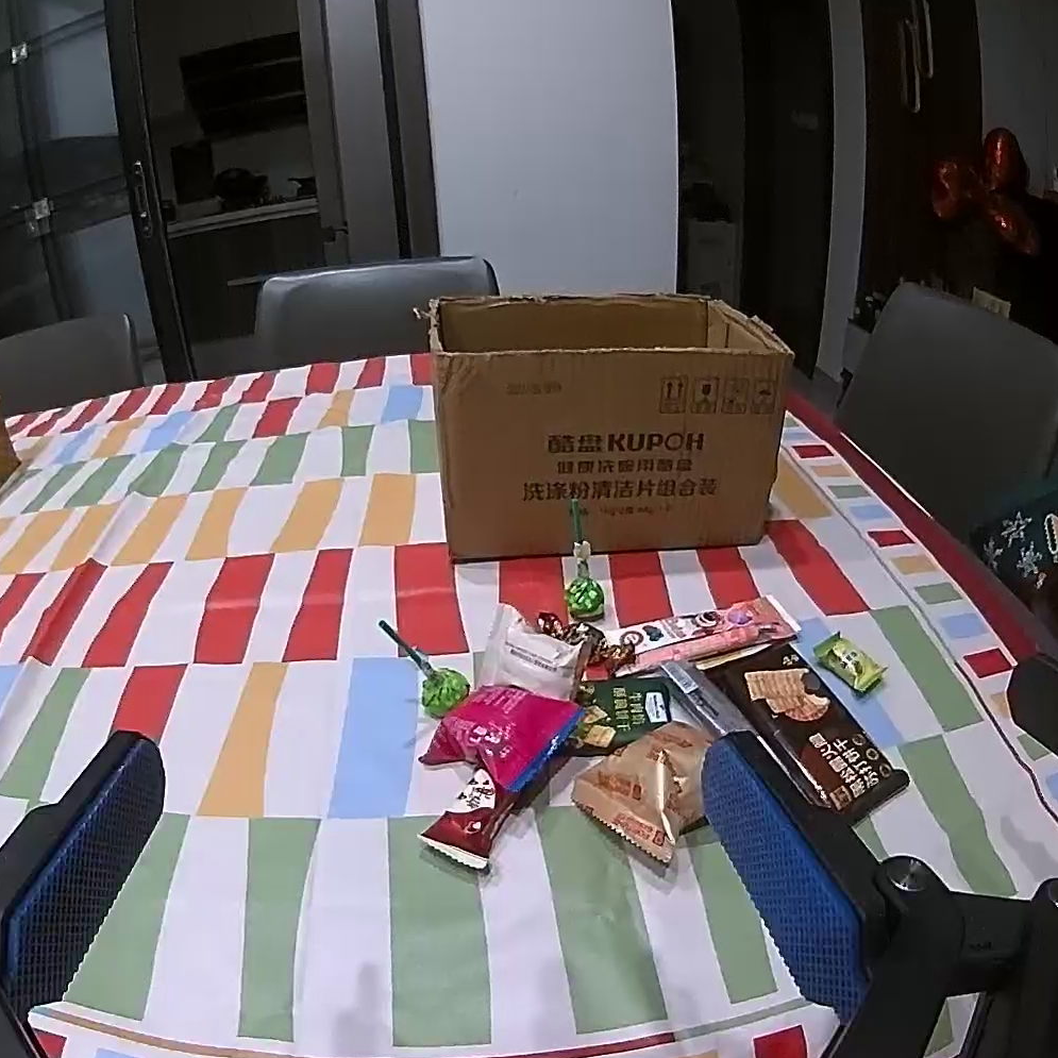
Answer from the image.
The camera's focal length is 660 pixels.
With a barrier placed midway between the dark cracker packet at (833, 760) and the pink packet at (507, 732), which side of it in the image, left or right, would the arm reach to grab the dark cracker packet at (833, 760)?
Right.
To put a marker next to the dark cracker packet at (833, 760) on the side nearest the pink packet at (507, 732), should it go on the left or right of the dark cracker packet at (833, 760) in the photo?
Left.
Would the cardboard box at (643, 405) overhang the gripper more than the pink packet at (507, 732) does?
Yes.
